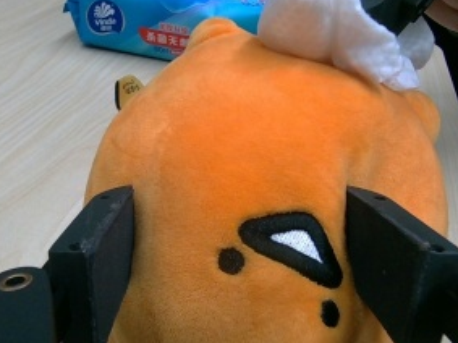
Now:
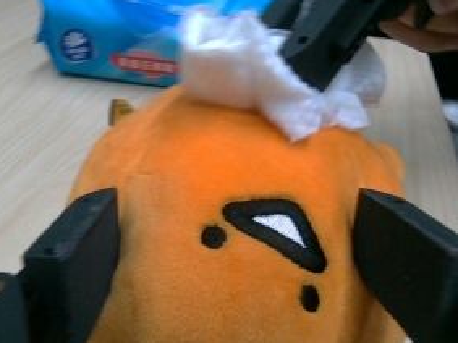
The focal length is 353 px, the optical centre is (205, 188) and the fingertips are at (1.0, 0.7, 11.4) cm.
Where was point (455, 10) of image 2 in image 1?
out of view
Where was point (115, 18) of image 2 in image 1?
out of view
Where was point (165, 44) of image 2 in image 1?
[194, 20]
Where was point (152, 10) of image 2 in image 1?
out of view
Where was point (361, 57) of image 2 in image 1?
[415, 25]
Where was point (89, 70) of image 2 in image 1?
[115, 43]
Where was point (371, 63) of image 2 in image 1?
[421, 32]
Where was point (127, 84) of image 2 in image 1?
[151, 60]
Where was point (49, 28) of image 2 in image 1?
out of view
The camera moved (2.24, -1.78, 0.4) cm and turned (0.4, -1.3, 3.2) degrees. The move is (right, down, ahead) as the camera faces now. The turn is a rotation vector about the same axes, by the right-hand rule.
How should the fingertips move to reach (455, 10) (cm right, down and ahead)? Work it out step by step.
Same point in image 1: out of view, so can't triangulate
Depth ≈ 15.2 cm
Right of the camera ≈ 10.9 cm
Down from the camera ≈ -7.8 cm
From the fingertips = (right, down, depth) - fingertips = (10.9, -7.8, 15.2) - (1.0, 0.7, 11.4) = (9.9, -8.5, 3.8) cm
Between the fingers? no
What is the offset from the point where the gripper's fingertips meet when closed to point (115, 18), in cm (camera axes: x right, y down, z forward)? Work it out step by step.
Same point in image 1: out of view, so can't triangulate
Depth ≈ 27.8 cm
Right of the camera = (x - centre x) × depth / focal length = (115 - 205) × 27.8 / 353 = -7.1 cm
Down from the camera = (y - centre y) × depth / focal length = (18 - 188) × 27.8 / 353 = -13.4 cm
From the fingertips = (right, down, depth) - fingertips = (-7.1, -13.4, 27.8) - (1.0, 0.7, 11.4) = (-8.1, -14.1, 16.4) cm
Between the fingers? no
